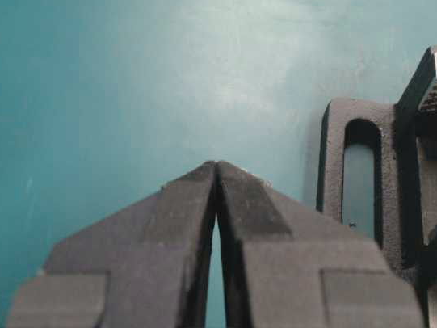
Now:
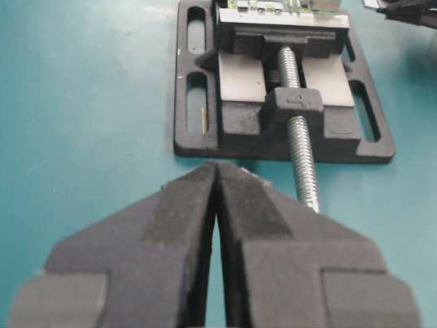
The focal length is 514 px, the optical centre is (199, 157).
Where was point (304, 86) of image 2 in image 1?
out of view
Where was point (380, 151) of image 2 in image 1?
out of view
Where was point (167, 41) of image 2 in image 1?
[299, 197]
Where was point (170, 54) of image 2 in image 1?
hidden
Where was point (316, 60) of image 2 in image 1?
out of view
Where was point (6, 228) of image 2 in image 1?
out of view
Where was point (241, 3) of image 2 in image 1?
out of view
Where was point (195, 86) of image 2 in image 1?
out of view
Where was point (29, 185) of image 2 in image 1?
out of view
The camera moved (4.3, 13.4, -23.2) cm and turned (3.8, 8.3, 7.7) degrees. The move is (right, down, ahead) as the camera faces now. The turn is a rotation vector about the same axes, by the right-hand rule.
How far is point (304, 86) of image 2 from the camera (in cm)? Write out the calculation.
Match in image 1: out of view, so can't triangulate
Estimated depth: about 40.5 cm
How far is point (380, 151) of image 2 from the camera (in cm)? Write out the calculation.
Match in image 1: out of view, so can't triangulate
Estimated depth: about 38.0 cm
